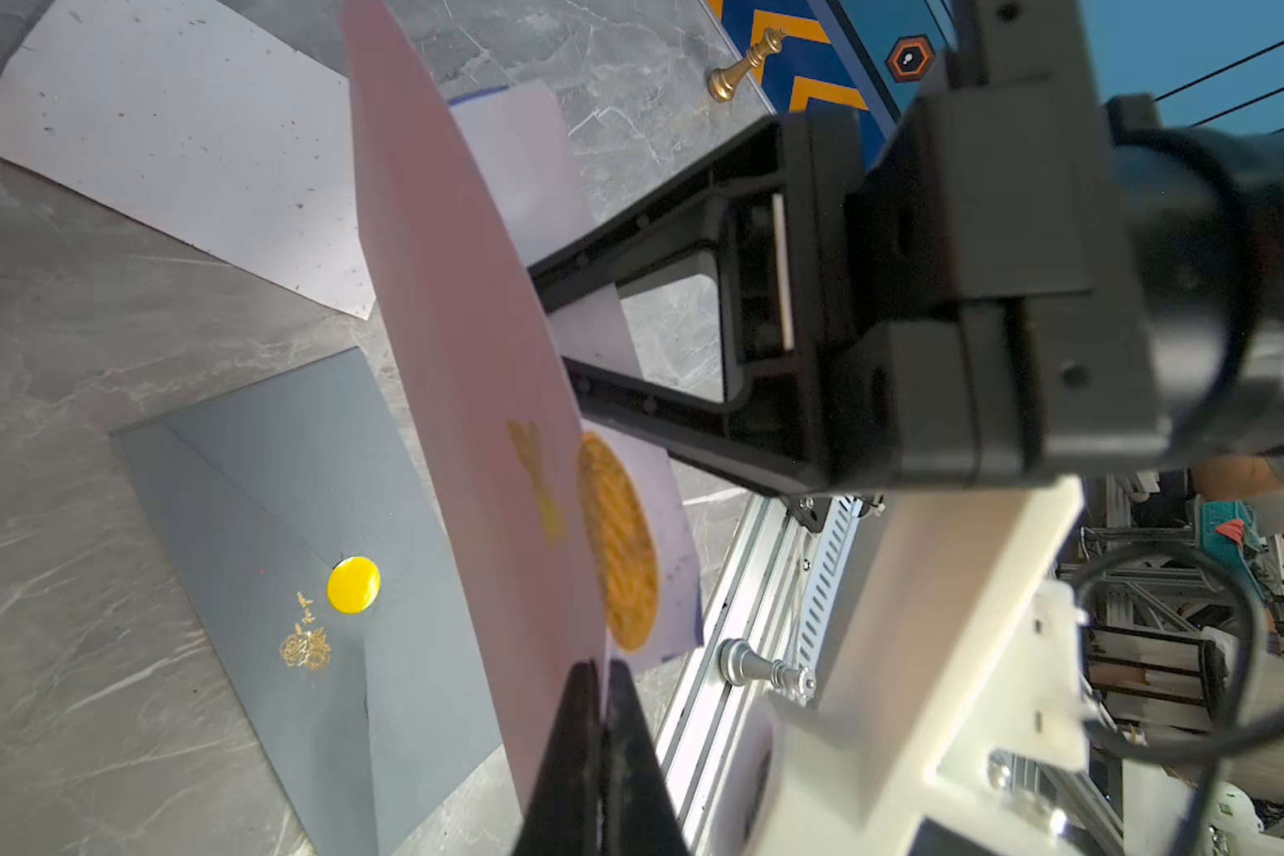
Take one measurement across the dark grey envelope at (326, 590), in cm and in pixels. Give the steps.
Physical size ≈ 21.7 cm
Opposite edges: (235, 393), (429, 813)
Size in pixels = √((429 − 235)² + (813 − 393)²) = 463 px
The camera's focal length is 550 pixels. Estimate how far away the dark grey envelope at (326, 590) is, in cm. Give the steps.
Depth = focal length × physical size / size in pixels = 550 × 21.7 / 463 = 25.8 cm
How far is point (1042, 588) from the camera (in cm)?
10.1
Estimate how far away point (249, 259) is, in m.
0.278
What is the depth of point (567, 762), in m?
0.071
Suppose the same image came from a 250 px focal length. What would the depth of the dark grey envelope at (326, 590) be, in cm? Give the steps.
Depth = focal length × physical size / size in pixels = 250 × 21.7 / 463 = 11.7 cm
